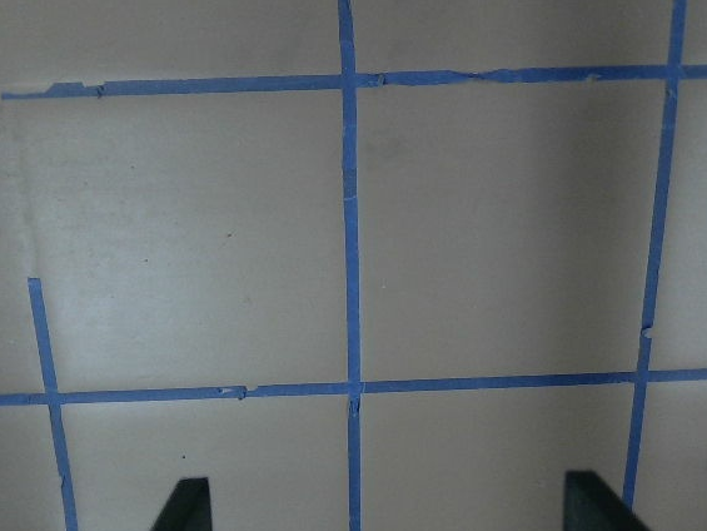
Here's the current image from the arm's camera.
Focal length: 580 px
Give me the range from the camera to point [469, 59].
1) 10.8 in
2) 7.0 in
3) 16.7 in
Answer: 3
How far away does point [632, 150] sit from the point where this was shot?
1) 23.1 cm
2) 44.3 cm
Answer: 2
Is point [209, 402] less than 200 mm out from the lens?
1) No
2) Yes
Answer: 1
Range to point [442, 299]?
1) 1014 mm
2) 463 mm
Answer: 2
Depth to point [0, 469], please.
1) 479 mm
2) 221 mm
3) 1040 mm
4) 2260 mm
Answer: 1
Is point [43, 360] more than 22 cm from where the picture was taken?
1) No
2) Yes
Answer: 2
